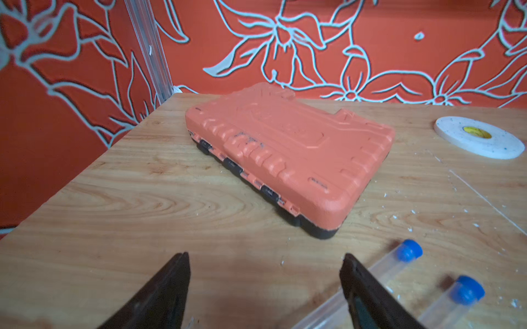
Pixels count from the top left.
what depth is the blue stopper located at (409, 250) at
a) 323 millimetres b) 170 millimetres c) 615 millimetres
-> b) 170 millimetres
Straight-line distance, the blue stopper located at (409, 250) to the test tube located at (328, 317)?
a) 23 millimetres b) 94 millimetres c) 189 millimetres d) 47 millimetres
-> b) 94 millimetres
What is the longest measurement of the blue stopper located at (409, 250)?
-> 23 millimetres
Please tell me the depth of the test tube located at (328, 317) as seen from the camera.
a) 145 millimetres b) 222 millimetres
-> a) 145 millimetres
